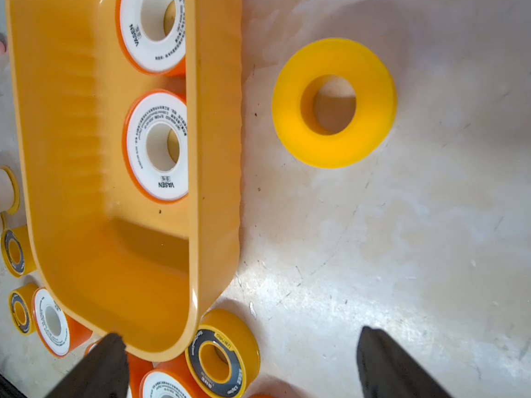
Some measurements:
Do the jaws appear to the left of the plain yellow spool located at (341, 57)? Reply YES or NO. YES
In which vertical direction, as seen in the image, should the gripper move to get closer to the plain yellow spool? up
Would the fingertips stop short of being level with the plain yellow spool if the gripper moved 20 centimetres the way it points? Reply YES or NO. NO
